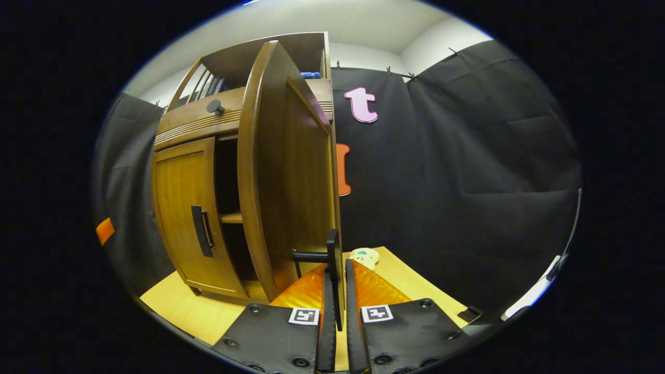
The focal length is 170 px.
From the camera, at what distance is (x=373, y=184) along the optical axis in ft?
1.520

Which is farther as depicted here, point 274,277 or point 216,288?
point 216,288

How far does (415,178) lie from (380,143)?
172 millimetres

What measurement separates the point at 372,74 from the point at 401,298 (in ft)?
2.206

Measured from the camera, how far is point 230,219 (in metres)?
0.174

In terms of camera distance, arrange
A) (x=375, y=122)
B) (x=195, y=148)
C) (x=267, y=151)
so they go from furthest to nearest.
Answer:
(x=375, y=122) > (x=195, y=148) > (x=267, y=151)

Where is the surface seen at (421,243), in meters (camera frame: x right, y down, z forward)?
(0.311, 0.212, 0.504)

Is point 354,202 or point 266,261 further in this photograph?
point 354,202

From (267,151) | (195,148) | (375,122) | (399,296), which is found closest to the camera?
(399,296)

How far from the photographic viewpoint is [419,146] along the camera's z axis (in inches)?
19.11

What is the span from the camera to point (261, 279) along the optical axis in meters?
0.098

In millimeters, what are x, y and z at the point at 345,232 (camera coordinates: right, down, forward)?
(35, 134, 460)

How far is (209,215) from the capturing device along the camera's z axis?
0.164 metres

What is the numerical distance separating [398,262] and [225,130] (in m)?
0.453

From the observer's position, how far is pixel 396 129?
0.465 metres

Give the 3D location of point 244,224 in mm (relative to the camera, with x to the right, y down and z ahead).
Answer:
(-57, 24, 95)

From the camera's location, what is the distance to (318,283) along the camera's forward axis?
9.8 centimetres

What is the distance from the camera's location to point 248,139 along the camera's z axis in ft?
0.293

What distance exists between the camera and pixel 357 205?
1.504 ft

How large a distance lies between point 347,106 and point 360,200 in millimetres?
312

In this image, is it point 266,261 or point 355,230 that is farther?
point 355,230

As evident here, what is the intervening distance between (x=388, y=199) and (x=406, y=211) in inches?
3.23

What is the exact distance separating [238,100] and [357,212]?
408 mm
